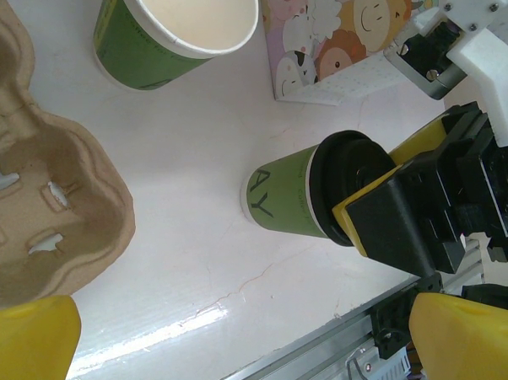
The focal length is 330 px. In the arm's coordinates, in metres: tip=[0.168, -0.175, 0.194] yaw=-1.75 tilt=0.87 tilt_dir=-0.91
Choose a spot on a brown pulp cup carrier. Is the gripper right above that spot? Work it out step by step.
Brown pulp cup carrier: at (27, 197)
Where the gripper would land: (103, 275)
Offset right in the image ≈ -0.040 m
Offset up in the image ≈ 0.050 m
Image right, in the arm's axes = (cos(yaw), sin(yaw)) = (cos(-1.75), sin(-1.75)) = (-0.178, -0.984)
Image up, in the arm's axes = (-sin(yaw), cos(yaw)) = (0.984, -0.178)
Move = offset right × image right + offset up × image up = -0.040 × (-0.178, -0.984) + 0.050 × (0.984, -0.178) = (0.056, 0.030) m
Target = tip + move = (0.168, -0.175) + (0.056, 0.030) = (0.224, -0.145) m
Distance to move = √(0.056² + 0.030²) = 0.064 m
Lined up (within 0.02 m)? 0.064 ≥ 0.02, so no
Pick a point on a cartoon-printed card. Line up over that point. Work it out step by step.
Cartoon-printed card: at (339, 37)
Where the gripper would land: (103, 275)
Offset right in the image ≈ 0.176 m
Offset up in the image ≈ 0.197 m
Image right, in the arm's axes = (cos(yaw), sin(yaw)) = (cos(-1.75), sin(-1.75)) = (-0.178, -0.984)
Image up, in the arm's axes = (-sin(yaw), cos(yaw)) = (0.984, -0.178)
Move = offset right × image right + offset up × image up = 0.176 × (-0.178, -0.984) + 0.197 × (0.984, -0.178) = (0.163, -0.208) m
Target = tip + move = (0.168, -0.175) + (0.163, -0.208) = (0.331, -0.383) m
Distance to move = √(0.163² + (-0.208)²) = 0.264 m
Lined up before the move (within 0.02 m)? 0.264 ≥ 0.02, so no
